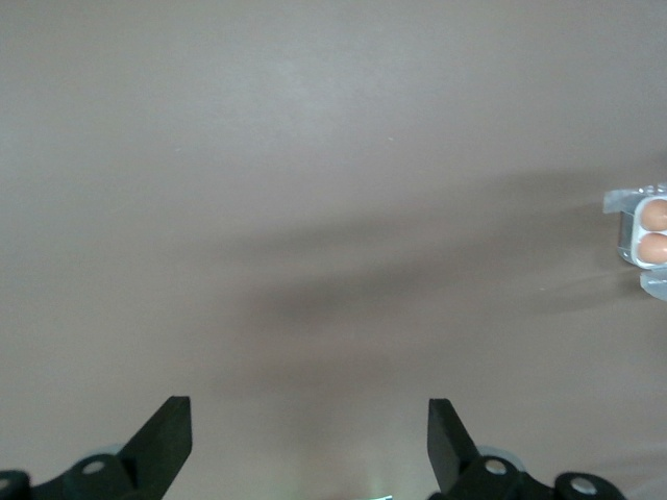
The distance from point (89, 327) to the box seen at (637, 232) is 30.6 inches.
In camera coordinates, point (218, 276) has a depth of 22.3 inches.
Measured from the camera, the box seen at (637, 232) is 21.2 inches away.
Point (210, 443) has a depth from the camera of 25.2 inches.
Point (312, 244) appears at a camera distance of 22.0 inches.
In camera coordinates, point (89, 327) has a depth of 22.9 inches.
